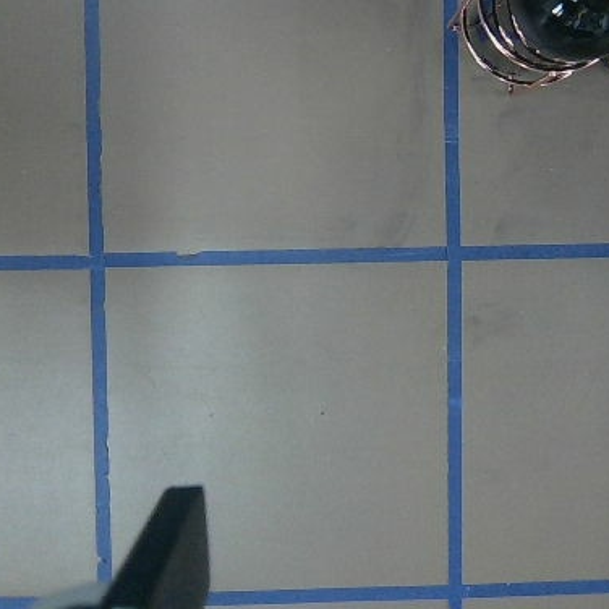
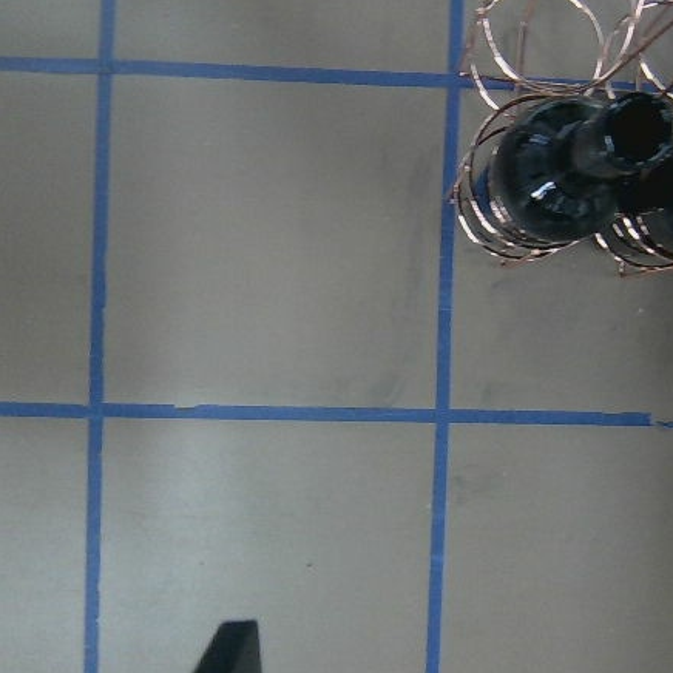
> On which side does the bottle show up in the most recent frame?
right
